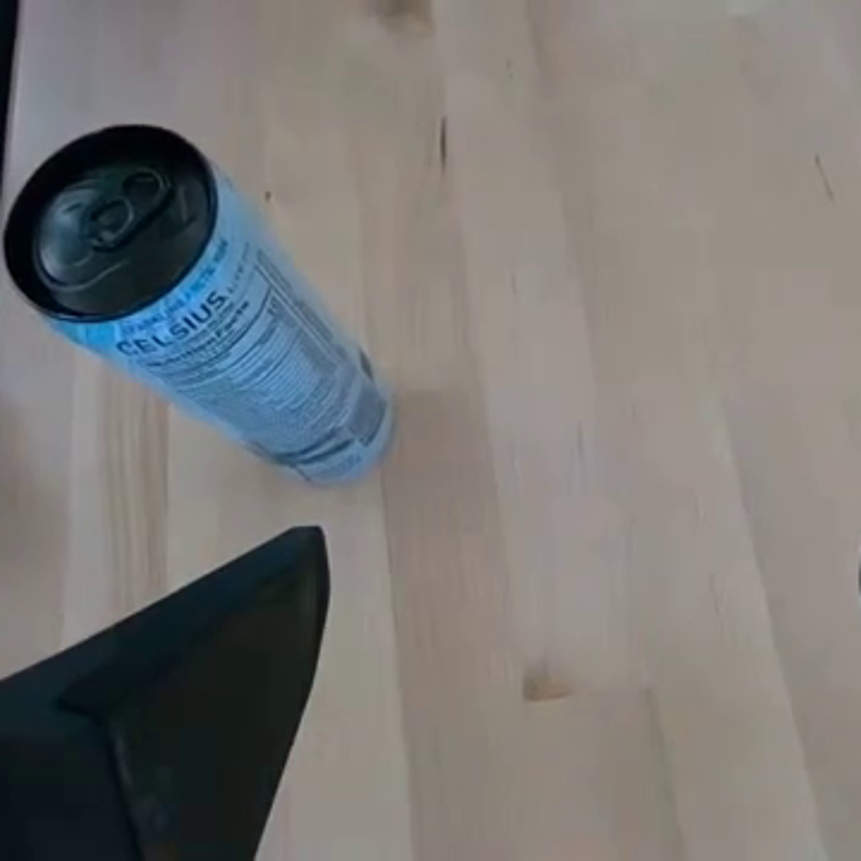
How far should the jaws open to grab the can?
5.0cm
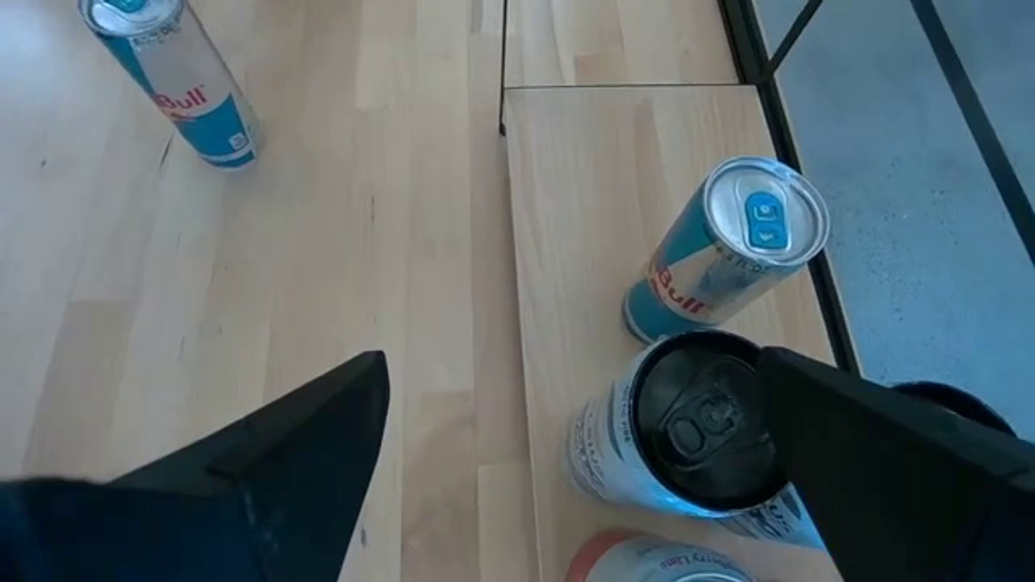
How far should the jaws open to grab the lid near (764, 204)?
5.2cm
